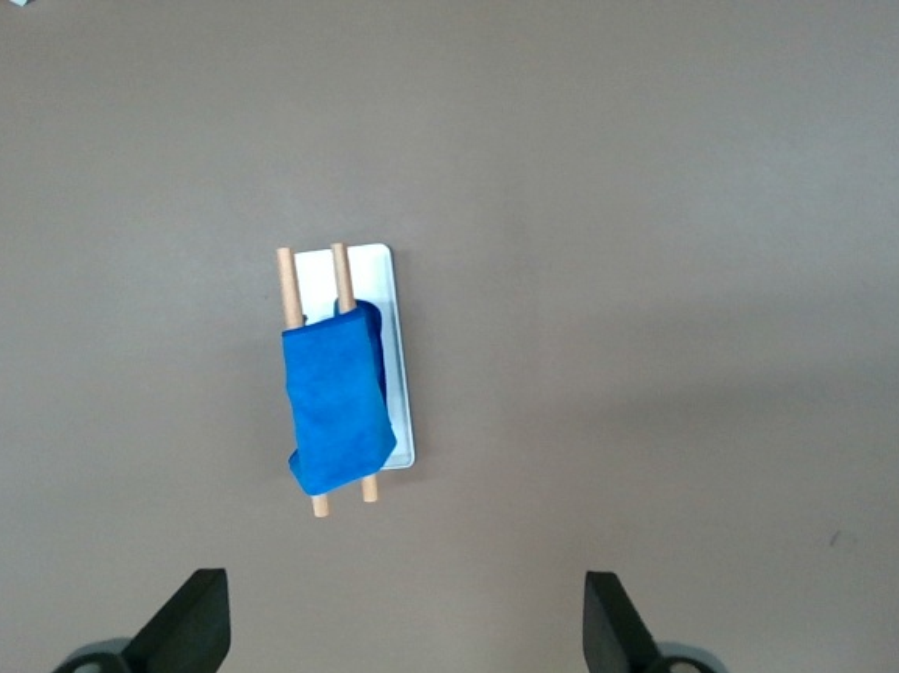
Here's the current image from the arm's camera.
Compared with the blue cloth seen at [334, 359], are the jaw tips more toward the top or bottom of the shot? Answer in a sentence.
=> The jaw tips are nearer the bottom of the shot than the blue cloth seen at [334, 359].
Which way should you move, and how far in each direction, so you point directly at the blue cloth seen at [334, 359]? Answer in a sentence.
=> Slide 0.087 m to the left and 0.049 m up.
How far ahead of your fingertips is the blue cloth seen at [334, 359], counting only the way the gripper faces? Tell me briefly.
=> Something like 0.372 m.
